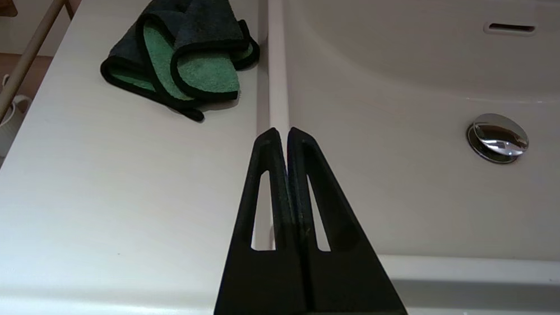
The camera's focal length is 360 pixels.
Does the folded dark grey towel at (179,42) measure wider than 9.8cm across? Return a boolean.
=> true
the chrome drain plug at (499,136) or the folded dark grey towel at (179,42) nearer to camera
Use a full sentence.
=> Between the chrome drain plug at (499,136) and the folded dark grey towel at (179,42), the lens is nearest to the folded dark grey towel.
